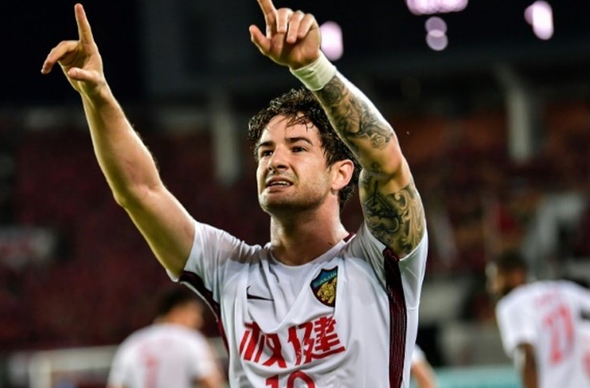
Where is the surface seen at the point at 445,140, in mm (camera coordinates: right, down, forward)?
(3300, -1170, 56438)

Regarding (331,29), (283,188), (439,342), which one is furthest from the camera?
(439,342)

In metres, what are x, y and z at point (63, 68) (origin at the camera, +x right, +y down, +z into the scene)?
(-0.68, -0.37, 7.54)

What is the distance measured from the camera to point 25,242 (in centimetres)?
5866

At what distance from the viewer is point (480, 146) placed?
54.8 meters

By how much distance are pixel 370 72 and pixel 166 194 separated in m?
29.0

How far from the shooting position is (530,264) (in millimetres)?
45804

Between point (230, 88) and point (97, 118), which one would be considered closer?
point (97, 118)

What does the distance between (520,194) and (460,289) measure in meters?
2.64

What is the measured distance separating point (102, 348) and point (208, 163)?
975 cm

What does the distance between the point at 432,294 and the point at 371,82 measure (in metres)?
5.10

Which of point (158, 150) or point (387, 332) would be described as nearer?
point (387, 332)

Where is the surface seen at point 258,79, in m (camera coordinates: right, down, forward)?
(-0.55, -1.72, 38.66)

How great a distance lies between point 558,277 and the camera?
41259mm

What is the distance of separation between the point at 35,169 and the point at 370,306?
54.4m

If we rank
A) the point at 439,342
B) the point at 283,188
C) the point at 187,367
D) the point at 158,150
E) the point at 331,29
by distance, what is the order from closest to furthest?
the point at 283,188, the point at 187,367, the point at 331,29, the point at 439,342, the point at 158,150

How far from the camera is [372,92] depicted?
2010 inches

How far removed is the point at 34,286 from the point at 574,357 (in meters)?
39.8

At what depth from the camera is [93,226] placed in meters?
58.0

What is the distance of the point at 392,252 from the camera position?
7199 mm

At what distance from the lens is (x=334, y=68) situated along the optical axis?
23.2 ft

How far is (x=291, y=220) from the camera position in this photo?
24.3 ft

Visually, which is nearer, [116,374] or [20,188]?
[116,374]
